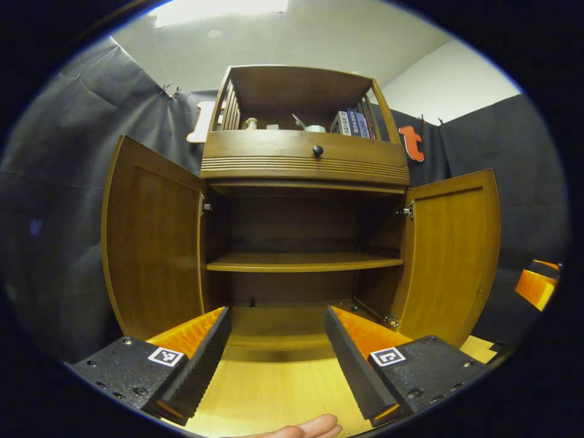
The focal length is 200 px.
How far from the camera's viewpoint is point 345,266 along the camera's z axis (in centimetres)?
44.2

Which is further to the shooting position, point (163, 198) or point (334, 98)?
point (334, 98)

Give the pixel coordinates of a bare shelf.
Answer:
[303, 261]

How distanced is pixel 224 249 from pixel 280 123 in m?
0.652

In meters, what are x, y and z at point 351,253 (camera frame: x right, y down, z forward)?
(0.208, 0.137, 0.646)

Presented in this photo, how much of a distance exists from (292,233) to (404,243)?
0.425 meters

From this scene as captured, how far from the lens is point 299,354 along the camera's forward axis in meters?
0.453

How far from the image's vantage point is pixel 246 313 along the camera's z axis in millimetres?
673

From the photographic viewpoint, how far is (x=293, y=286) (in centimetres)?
77.0

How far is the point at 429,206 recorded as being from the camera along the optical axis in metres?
0.373

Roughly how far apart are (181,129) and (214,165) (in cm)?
63.4

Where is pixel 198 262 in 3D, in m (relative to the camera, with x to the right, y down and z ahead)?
(-0.209, 0.111, 0.388)

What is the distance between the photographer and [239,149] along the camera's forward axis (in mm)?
415

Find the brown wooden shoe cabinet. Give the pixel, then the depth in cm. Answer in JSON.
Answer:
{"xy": [303, 161], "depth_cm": 42.8}

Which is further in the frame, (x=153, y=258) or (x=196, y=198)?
(x=196, y=198)

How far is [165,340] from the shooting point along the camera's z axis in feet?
0.236

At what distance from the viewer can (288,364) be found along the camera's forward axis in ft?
1.392

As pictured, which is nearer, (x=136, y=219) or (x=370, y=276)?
(x=136, y=219)

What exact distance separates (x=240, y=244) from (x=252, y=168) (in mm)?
438
